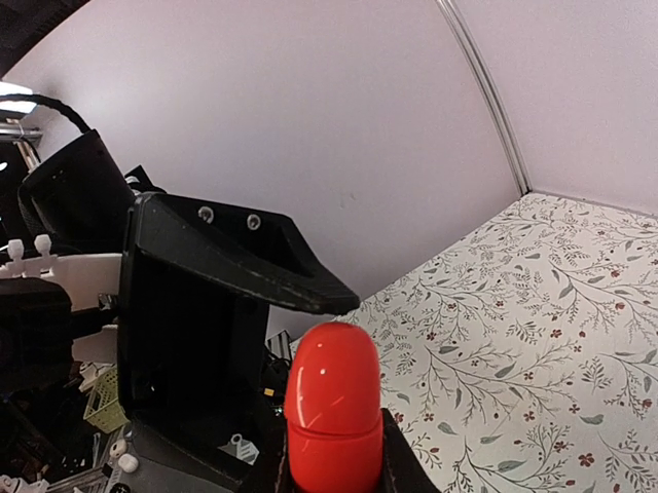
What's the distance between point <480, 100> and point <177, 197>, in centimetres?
Around 86.9 centimetres.
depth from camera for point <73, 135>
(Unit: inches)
Around 24.0 inches.
